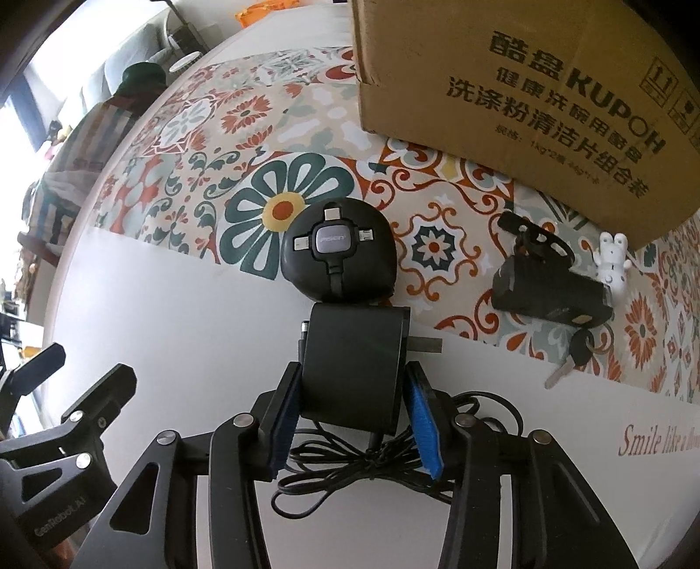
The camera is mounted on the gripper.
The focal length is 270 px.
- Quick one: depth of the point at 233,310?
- Approximately 14.4 cm.
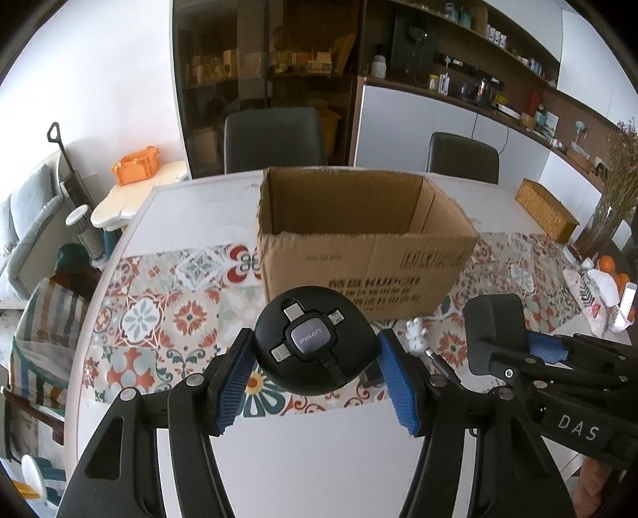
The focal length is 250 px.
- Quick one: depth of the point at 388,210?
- Approximately 35.6 cm.
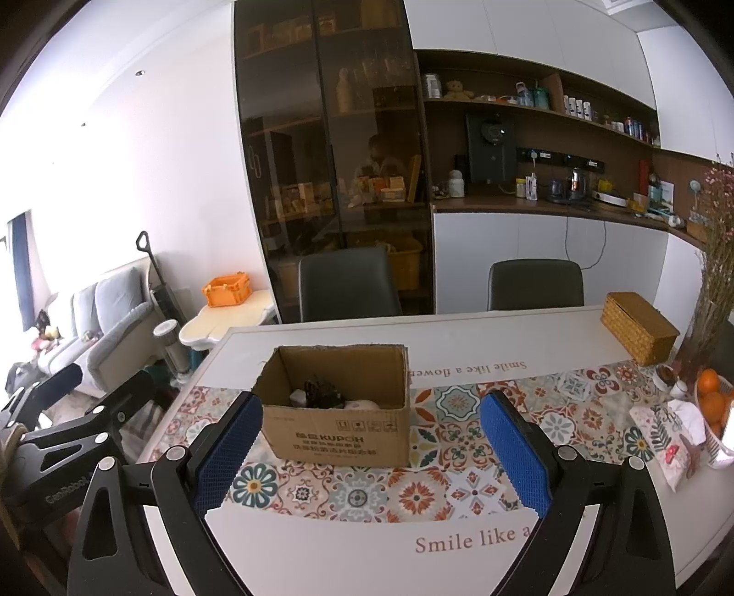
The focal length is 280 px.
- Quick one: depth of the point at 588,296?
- Approximately 115.1 cm.
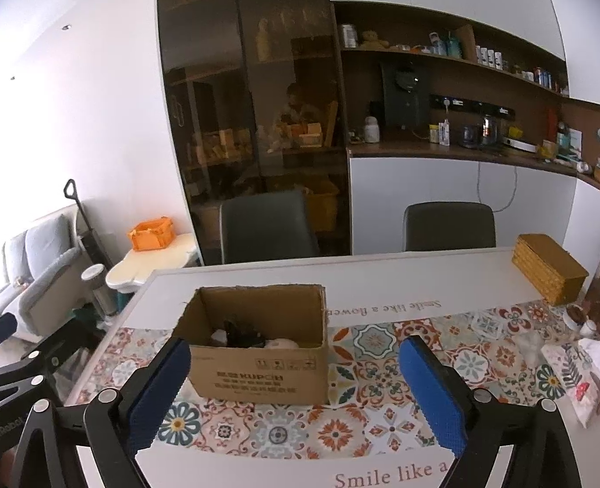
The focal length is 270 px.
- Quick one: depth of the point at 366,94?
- Approximately 133.5 cm.
